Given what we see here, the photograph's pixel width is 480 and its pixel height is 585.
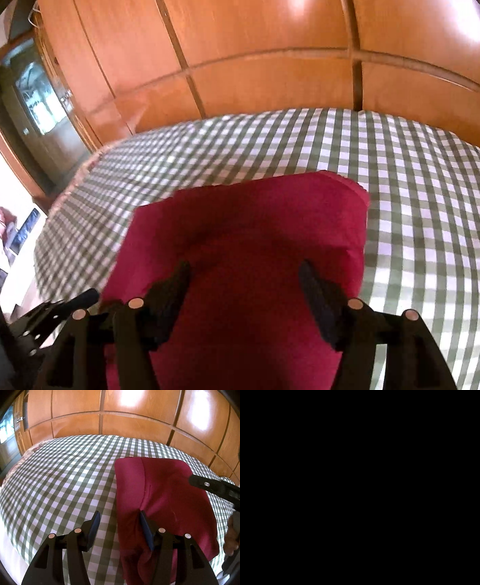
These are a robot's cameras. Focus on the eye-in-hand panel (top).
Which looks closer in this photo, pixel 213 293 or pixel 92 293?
pixel 213 293

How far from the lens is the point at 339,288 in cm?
8.0

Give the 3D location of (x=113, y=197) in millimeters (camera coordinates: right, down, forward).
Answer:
(-252, 0, 363)

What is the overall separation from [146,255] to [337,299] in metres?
0.154

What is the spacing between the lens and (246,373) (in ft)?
0.273

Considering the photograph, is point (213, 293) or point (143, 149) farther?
point (143, 149)

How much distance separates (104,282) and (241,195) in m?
0.220

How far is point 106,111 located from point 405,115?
0.984 m

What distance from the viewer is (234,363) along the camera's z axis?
0.289 ft

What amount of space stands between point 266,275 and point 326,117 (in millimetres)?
302

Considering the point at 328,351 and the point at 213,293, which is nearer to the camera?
the point at 328,351

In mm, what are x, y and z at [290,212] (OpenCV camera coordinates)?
(38, 13, 154)

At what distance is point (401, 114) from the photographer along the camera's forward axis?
0.940 ft

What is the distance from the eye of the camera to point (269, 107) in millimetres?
429

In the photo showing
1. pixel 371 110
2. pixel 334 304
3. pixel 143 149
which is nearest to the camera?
pixel 334 304

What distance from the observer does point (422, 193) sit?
7.09 inches

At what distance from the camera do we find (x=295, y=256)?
13.0cm

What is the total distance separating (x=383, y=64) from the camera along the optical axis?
0.810ft

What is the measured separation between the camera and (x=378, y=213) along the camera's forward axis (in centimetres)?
18.6

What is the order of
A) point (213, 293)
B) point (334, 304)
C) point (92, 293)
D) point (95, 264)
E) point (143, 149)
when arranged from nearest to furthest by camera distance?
point (334, 304) < point (213, 293) < point (92, 293) < point (95, 264) < point (143, 149)

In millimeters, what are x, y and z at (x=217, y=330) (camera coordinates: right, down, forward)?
(-14, 79, 104)

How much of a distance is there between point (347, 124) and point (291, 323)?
0.309m

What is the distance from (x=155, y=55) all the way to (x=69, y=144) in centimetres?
260.6
